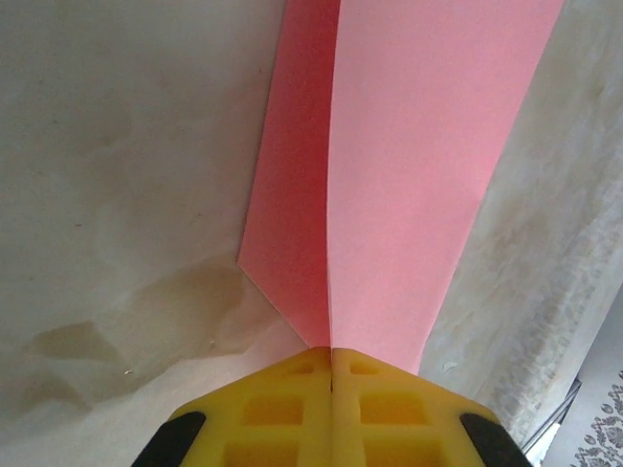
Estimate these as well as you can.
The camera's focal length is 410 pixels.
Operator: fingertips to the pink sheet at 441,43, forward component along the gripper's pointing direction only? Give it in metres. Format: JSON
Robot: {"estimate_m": 0.045}
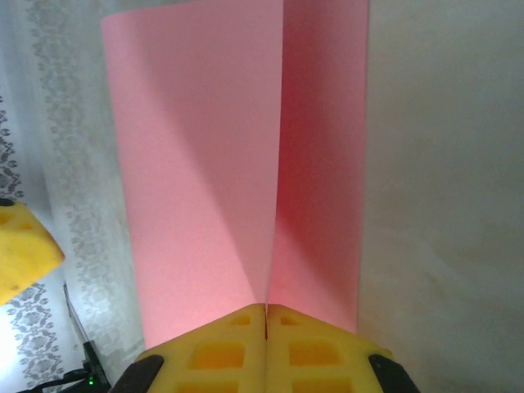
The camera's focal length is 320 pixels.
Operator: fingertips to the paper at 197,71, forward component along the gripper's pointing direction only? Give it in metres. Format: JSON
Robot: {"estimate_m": 0.049}
